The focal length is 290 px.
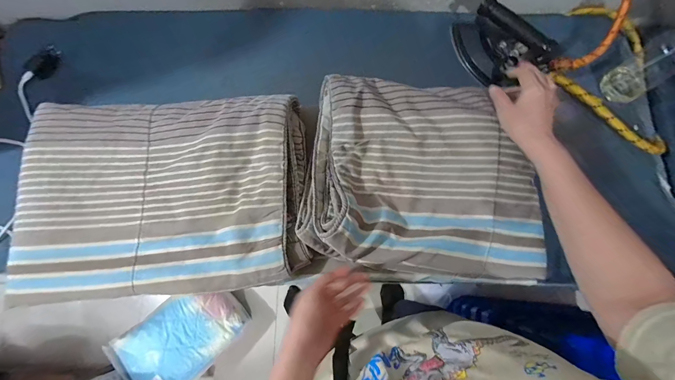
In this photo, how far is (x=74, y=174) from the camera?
1.715ft

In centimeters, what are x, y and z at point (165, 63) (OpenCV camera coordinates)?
(-39.8, -29.2, 67.8)

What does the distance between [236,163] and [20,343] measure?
160.3cm

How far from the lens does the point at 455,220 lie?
489 millimetres

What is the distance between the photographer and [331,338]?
41.5 centimetres

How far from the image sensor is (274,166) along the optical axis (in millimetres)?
498

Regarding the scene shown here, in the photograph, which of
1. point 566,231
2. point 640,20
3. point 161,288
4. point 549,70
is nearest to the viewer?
point 566,231

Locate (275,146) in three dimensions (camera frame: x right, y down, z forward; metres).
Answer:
(-0.106, -0.074, 0.502)

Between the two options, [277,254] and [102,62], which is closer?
[277,254]

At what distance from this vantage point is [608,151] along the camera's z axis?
0.59m

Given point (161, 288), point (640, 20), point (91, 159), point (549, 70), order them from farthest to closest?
point (640, 20) > point (549, 70) > point (91, 159) > point (161, 288)

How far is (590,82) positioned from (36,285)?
1.10 meters

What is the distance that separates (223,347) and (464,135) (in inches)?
44.92

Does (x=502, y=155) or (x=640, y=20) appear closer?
(x=502, y=155)

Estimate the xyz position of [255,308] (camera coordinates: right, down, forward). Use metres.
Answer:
(-0.371, 0.537, 1.328)

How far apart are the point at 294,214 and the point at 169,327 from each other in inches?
37.17

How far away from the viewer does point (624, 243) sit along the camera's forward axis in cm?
32.7

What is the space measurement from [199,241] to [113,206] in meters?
0.18

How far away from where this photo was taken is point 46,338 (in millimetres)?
1315

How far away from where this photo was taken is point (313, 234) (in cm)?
46.0

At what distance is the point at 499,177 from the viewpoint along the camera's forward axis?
488 mm

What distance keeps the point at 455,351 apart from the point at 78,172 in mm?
657

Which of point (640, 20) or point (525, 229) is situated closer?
point (525, 229)
